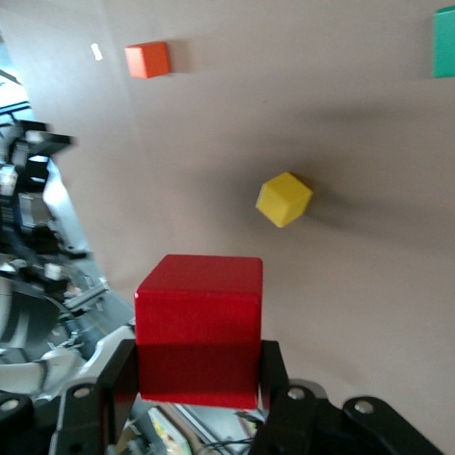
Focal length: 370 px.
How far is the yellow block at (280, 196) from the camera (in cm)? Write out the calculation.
Physical span ~ 7.2 cm
Edge pixels: (265, 182), (301, 215)
Span in the image = sqrt((301 - 265)**2 + (215 - 182)**2) = 49 px
Distance = focal length * physical span / span in the image = 370 * 7.2 / 49 = 54.4 cm
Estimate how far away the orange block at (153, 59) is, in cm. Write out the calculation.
Physical span ~ 7.2 cm
Edge pixels: (128, 63), (168, 57)
Span in the image = sqrt((168 - 128)**2 + (63 - 57)**2) = 40 px
Distance = focal length * physical span / span in the image = 370 * 7.2 / 40 = 66.6 cm
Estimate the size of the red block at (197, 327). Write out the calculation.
Physical span ~ 6.7 cm
Edge pixels: (194, 404), (200, 256)
Span in the image = sqrt((200 - 194)**2 + (404 - 256)**2) = 148 px
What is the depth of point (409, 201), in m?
0.42
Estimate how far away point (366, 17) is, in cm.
36.9
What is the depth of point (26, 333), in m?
0.42
